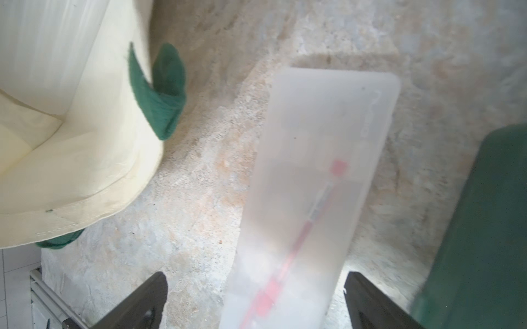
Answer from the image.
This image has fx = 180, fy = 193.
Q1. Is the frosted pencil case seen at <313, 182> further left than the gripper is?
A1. nope

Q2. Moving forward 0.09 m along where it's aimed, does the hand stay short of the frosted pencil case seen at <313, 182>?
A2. nope

